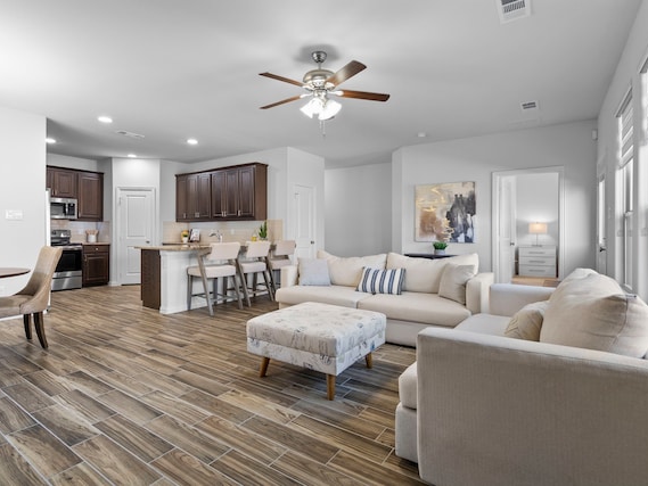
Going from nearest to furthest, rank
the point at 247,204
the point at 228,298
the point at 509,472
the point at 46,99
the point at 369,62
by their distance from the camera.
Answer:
the point at 509,472 < the point at 369,62 < the point at 46,99 < the point at 228,298 < the point at 247,204

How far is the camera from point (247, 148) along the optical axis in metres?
6.63

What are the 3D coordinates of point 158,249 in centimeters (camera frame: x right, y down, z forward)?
(-225, 9, 479)

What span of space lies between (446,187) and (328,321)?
423cm

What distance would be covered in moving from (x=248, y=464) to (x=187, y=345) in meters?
2.00

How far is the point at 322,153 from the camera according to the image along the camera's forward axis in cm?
707

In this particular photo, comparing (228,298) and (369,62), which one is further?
(228,298)

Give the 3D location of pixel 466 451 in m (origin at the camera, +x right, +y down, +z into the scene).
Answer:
(0.53, 0.77, 1.29)

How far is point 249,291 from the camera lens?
232 inches

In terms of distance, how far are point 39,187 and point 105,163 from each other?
3040mm

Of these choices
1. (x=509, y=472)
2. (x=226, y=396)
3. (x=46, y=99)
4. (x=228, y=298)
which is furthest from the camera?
(x=228, y=298)

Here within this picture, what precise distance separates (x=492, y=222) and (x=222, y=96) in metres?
4.34

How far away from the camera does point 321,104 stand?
3.29 meters

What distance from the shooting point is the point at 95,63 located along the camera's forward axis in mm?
3227

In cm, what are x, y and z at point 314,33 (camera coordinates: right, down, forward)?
(-7, -163, 274)

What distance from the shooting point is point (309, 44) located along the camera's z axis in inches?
114

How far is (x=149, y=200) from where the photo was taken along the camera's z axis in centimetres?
744

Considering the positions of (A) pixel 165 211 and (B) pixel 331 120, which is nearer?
(B) pixel 331 120

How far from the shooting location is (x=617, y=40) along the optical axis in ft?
9.29

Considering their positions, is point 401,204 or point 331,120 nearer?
point 331,120

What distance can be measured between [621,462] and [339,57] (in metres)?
3.19

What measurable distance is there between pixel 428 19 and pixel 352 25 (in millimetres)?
561

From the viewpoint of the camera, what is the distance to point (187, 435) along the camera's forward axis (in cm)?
185
